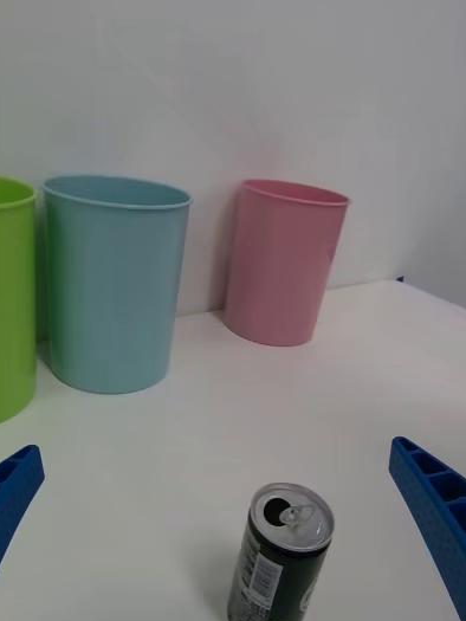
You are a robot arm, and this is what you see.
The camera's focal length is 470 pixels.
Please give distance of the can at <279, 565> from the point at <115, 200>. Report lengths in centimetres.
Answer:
Looks like 47 cm.
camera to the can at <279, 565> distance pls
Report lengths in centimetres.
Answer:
Around 27 cm.
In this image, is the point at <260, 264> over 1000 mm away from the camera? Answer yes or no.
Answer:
no
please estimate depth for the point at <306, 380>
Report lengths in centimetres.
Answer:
Somewhere near 64 cm.
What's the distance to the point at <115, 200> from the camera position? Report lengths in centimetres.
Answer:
It's about 59 cm away.
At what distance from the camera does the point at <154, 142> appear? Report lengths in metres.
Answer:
It's roughly 0.61 m from the lens.
